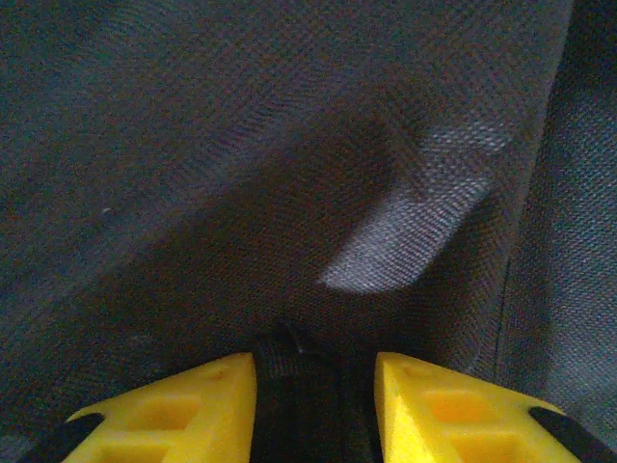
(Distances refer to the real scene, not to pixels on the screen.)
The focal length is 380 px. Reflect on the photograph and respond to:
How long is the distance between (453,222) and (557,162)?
0.03 m

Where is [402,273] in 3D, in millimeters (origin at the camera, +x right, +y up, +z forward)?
(22, -10, 89)

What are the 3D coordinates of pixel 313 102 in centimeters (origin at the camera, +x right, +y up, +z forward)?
(0.1, 2.6, 7.6)

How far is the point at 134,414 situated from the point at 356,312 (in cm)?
5.1

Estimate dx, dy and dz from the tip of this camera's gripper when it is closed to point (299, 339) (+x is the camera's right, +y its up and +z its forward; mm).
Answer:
(-4, 8, 1)

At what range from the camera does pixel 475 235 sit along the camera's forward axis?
0.269 ft

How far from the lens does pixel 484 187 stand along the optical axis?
7.9 cm

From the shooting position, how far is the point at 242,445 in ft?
0.26

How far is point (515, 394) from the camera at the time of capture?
0.07m

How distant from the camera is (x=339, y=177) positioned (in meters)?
0.08

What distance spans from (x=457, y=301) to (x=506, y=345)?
2.9 cm

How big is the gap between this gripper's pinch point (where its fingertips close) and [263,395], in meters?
0.01

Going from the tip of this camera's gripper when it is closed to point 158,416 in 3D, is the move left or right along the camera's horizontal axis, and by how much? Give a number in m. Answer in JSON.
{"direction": "left", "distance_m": 0.030}

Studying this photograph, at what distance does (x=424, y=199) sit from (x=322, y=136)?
0.03 metres

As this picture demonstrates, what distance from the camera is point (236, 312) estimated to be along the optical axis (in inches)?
3.67

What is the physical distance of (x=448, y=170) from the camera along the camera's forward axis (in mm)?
79

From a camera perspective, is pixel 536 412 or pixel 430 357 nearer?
pixel 536 412

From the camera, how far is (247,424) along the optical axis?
8.5 centimetres

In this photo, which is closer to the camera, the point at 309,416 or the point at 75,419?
the point at 75,419

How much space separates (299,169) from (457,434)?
0.06 m

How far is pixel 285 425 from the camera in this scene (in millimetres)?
94

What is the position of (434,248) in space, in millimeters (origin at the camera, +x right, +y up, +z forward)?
(28, -4, 85)

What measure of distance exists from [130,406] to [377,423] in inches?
2.35
